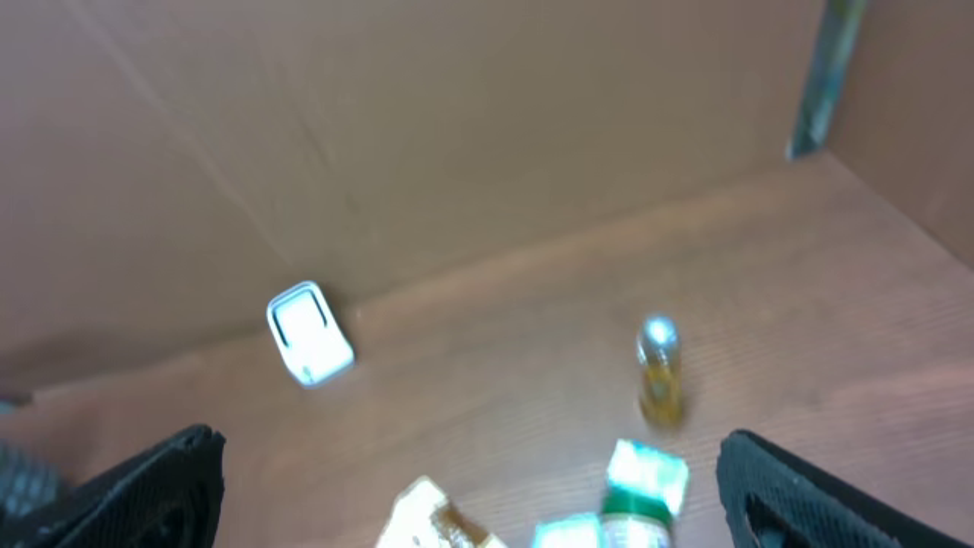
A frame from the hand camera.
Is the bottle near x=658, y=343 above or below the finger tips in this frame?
above
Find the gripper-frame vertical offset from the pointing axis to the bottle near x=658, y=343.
7.5 inches down
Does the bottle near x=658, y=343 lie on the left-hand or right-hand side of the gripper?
right
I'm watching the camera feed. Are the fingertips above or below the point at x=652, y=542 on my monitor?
above
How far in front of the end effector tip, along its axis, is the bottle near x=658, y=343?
13.2 inches
